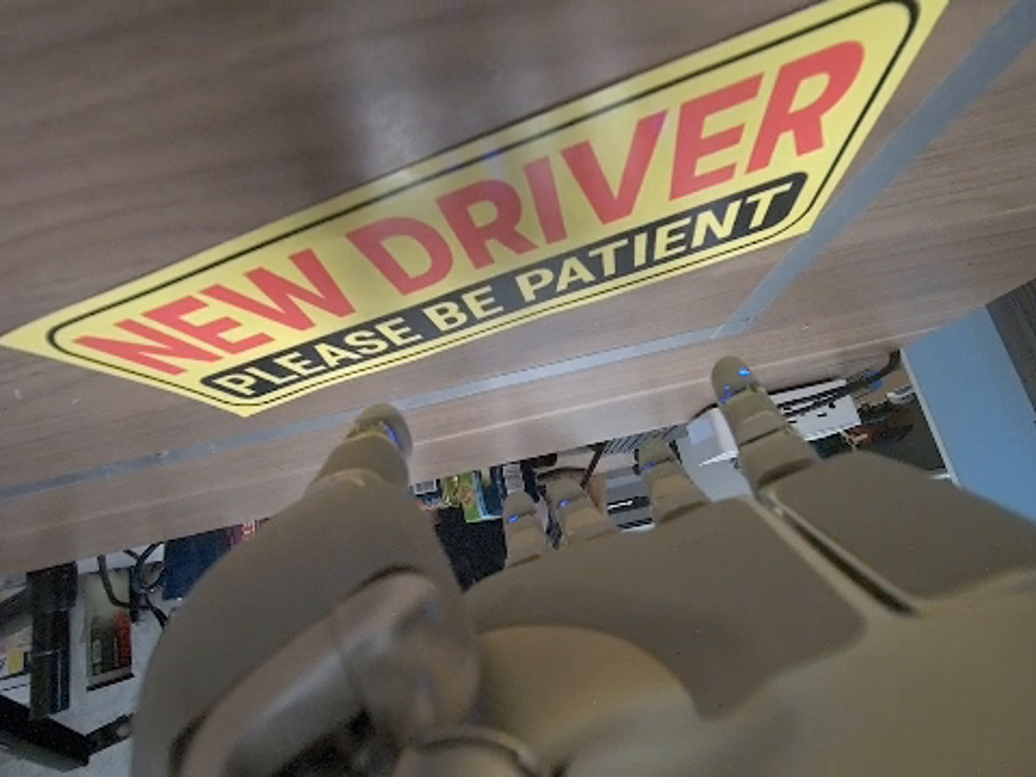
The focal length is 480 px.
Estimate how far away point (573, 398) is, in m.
0.346
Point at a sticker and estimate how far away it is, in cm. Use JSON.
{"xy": [676, 171], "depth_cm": 14.0}
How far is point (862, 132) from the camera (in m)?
0.141
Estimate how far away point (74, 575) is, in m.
0.609
